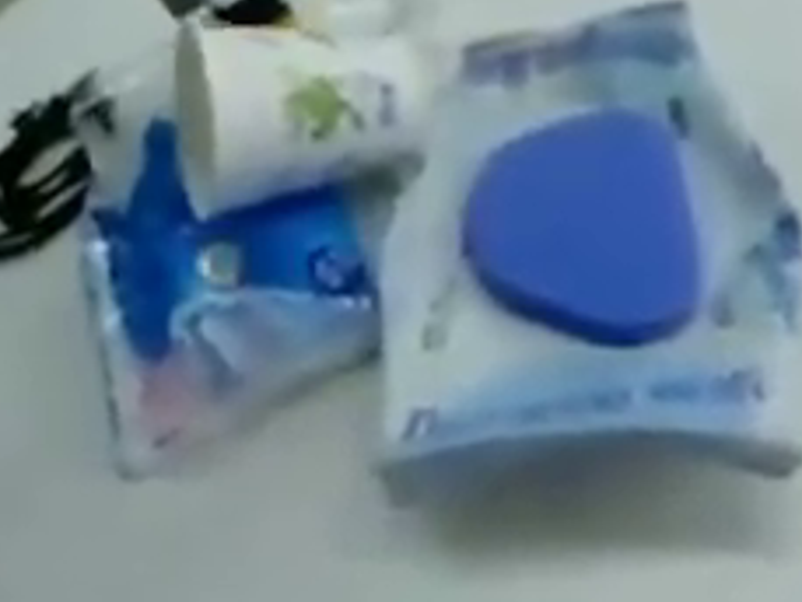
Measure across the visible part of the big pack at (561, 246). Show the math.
True span ≈ 13.2 cm
Opposite edges: (383, 255), (800, 235)
Apparent span = √((800 − 383)² + (255 − 235)²) = 417 px
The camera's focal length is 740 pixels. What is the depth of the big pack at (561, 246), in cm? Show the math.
Distance = focal length × true span ÷ apparent span = 740 × 13.2 ÷ 417 = 23.4 cm
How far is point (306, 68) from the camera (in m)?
0.228
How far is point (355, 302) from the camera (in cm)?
22.3
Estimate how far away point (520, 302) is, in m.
0.214
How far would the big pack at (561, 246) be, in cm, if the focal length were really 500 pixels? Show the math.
Distance = focal length × true span ÷ apparent span = 500 × 13.2 ÷ 417 = 15.8 cm
